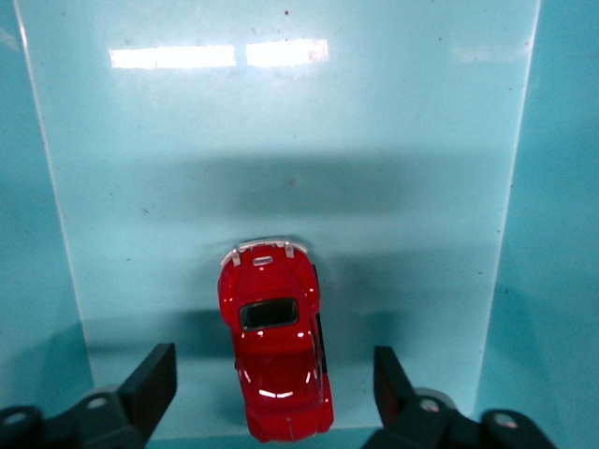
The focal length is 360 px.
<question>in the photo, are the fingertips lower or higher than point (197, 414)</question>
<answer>higher</answer>
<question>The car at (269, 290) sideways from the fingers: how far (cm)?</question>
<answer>left by 0.3cm</answer>
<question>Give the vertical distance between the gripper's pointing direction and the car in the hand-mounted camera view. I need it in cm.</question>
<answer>up by 3.4cm</answer>
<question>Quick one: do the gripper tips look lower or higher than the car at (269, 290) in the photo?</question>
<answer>lower</answer>
